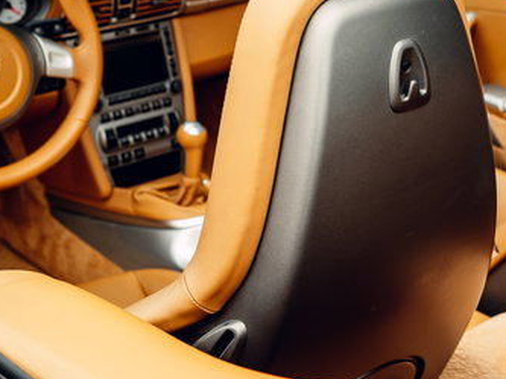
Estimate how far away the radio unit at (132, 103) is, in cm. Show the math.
Endpoints: (130, 26), (143, 182)
True span ≈ 27.8 cm
Span in pixels = √((143 − 130)² + (182 − 26)²) = 157 px
Focal length ≈ 1140 px
Depth = focal length × true span ÷ span in pixels = 1140 × 27.8 ÷ 157 = 201.9 cm
